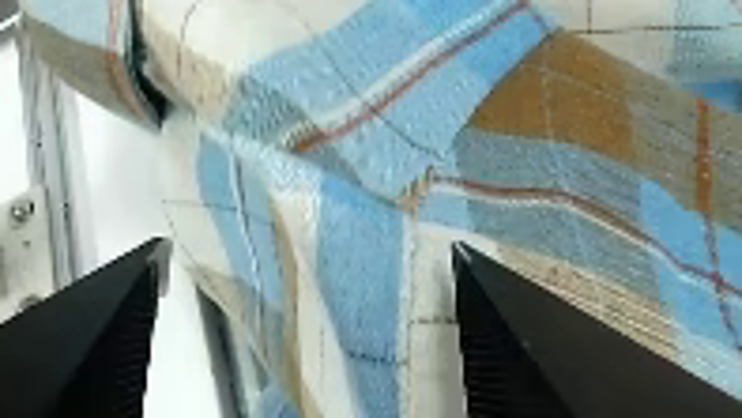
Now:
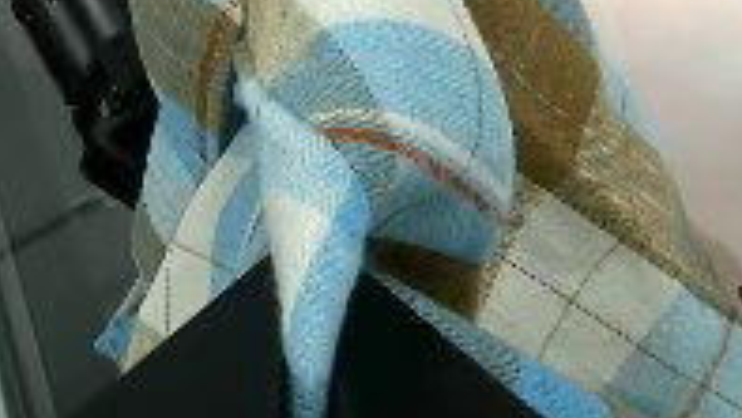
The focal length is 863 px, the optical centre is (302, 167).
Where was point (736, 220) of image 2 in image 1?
out of view
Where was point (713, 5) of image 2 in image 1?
out of view
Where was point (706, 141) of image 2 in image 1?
out of view
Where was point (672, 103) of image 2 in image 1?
out of view
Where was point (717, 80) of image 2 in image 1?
out of view
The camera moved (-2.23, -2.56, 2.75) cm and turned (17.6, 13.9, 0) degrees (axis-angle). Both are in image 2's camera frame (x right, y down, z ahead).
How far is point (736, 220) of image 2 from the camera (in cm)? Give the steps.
Match in image 1: out of view, so can't triangulate
Depth ≈ 46.0 cm
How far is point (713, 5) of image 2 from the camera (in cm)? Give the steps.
Match in image 1: out of view, so can't triangulate
Depth ≈ 56.9 cm
